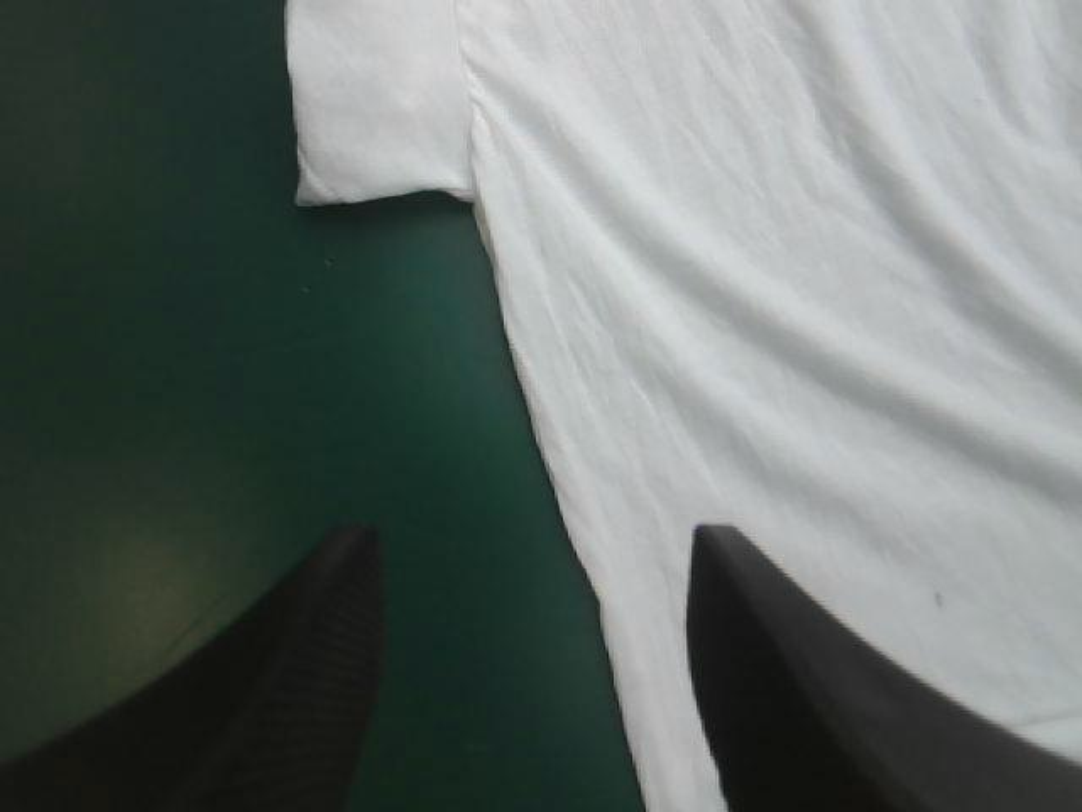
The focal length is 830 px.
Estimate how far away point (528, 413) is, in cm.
31.0
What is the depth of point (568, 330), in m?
0.31
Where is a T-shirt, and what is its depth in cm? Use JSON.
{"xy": [780, 224], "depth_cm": 31.5}
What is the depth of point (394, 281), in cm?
31.6
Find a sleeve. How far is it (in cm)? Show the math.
Position in the image: (381, 97)
Edges: (295, 102), (467, 96)
Span in the image = sqrt((467 - 295)^2 + (102 - 96)^2) = 172 px
Actual span: about 6.5 cm
Distance = focal length * actual span / span in the image = 830 * 6.5 / 172 = 31.4 cm
